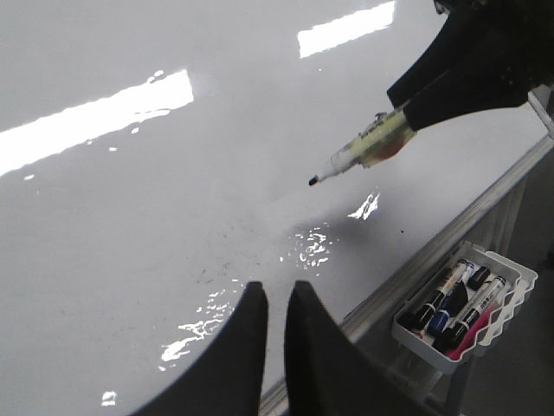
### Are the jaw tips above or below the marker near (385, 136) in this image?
below

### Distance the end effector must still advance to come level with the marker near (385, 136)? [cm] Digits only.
18.0

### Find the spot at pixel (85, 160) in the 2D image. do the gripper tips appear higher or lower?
lower

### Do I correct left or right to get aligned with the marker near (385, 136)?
right

